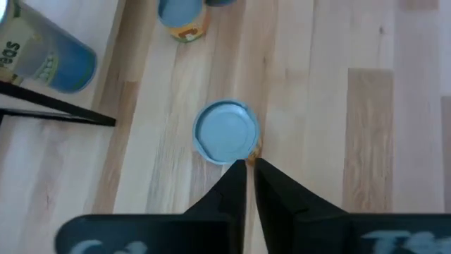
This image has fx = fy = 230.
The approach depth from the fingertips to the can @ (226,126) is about 11.5cm.
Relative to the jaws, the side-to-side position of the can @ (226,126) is 1.2cm left.
